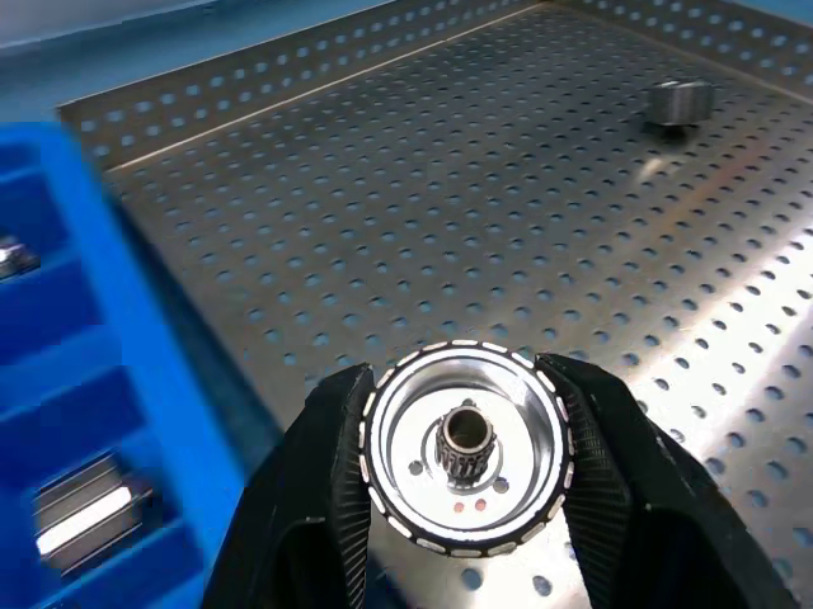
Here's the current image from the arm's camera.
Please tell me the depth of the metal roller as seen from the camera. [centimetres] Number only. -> 8.2
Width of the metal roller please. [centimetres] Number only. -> 3.5
